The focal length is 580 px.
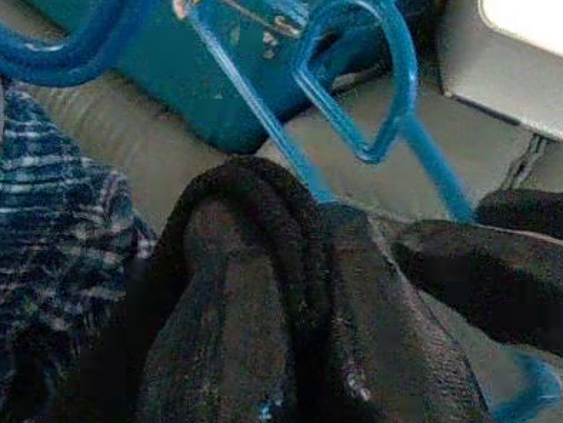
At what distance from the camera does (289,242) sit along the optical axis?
0.077 metres

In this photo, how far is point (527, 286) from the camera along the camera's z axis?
153 millimetres

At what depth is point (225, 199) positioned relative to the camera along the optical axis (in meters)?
0.098

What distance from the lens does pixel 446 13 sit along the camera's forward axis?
2.254ft

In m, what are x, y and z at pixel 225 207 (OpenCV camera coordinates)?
(-0.009, -0.001, 0.095)

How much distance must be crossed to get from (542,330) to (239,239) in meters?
0.104

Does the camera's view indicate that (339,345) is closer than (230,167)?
Yes

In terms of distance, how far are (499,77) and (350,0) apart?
42.7cm

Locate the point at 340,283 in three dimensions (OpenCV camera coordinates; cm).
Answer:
(0.7, 0.9, 7.2)

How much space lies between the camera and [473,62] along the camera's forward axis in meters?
0.656

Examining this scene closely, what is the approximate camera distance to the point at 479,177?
1.843ft

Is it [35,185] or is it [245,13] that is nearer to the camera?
[35,185]

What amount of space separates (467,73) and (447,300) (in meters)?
0.555

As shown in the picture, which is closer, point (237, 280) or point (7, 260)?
point (237, 280)

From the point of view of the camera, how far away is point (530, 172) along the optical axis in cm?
59.7

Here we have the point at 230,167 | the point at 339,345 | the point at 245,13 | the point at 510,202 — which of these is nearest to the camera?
the point at 339,345

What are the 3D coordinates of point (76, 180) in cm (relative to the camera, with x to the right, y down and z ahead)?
(-6.0, -0.9, 16.5)

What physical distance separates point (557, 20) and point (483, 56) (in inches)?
3.83

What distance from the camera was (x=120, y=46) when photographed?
0.358 feet

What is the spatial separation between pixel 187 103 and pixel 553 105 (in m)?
0.406

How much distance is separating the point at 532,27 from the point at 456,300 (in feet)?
1.587

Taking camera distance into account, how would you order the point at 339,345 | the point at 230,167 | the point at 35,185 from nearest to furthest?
the point at 339,345 → the point at 230,167 → the point at 35,185

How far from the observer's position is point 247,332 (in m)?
0.064
